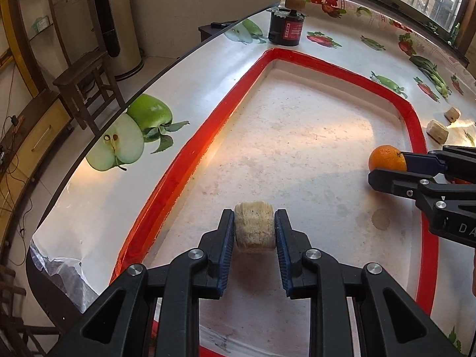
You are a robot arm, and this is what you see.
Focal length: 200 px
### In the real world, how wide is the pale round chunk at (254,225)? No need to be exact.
22 millimetres

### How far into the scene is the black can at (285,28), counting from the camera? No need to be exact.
283 millimetres

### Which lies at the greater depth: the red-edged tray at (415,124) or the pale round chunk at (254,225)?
The red-edged tray

